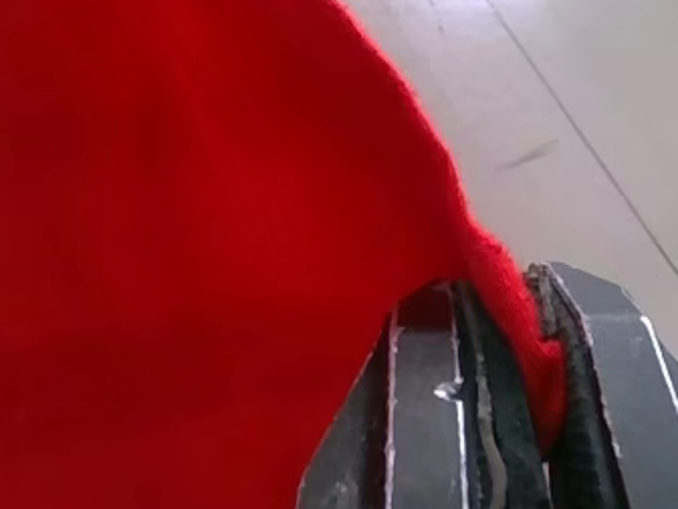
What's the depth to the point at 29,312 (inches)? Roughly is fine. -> 5 in
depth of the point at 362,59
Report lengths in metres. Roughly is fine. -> 0.11 m
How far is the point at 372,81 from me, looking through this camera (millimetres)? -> 104 mm
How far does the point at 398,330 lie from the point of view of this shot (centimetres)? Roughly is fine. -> 8 cm
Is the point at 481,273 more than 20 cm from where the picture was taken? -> no
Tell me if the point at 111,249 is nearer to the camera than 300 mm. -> yes
